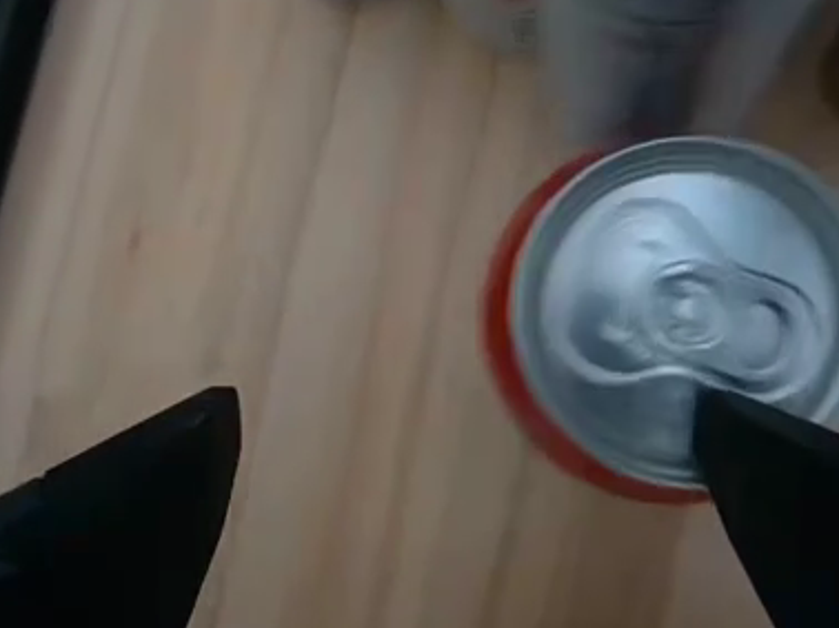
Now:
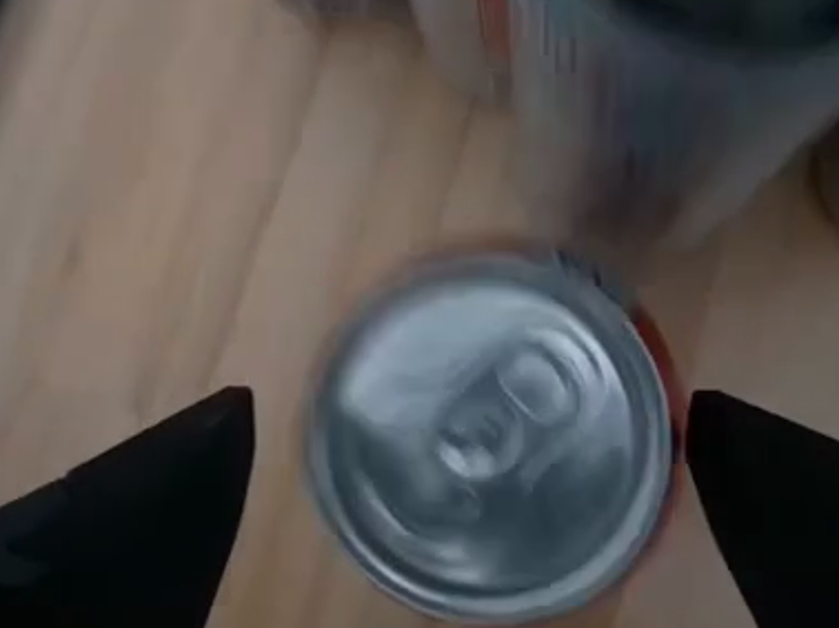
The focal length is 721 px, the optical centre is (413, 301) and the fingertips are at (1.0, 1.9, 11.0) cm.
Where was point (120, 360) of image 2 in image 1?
[187, 334]
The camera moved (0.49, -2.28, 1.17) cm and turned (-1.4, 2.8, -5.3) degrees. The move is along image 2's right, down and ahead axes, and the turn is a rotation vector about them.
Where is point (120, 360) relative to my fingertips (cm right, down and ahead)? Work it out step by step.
Match in image 1: (187, 334)
Lens distortion: small
With the camera's turn undone = (187, 334) rotated by (1.4, -2.8, 5.3) degrees = (147, 294)
Parallax in y = 294 - 360 = -66 px
Pixels from centre = 294 - 301 = -7 px
Depth = (focal length * move down - pixels from centre * move ahead) / parallax = (721 * (-2.28) - (-7) * 1.17) / (-66) = (-1643.88 - (-8.19)) / (-66) = -1635.69 / (-66) = 24.8 cm
Right of the camera = (x - centre x) * depth / focal length = (120 - 413) * 24.8 / 721 = -10.1 cm
Down from the camera = (y - centre y) * depth / focal length = (360 - 301) * 24.8 / 721 = 2.0 cm
From the fingertips = (right, down, depth) - fingertips = (-10.1, 2.0, 24.8) - (1.0, 1.9, 11.0) = (-11.1, 0.1, 13.8) cm
If I closed now, would that point be between the fingertips? no
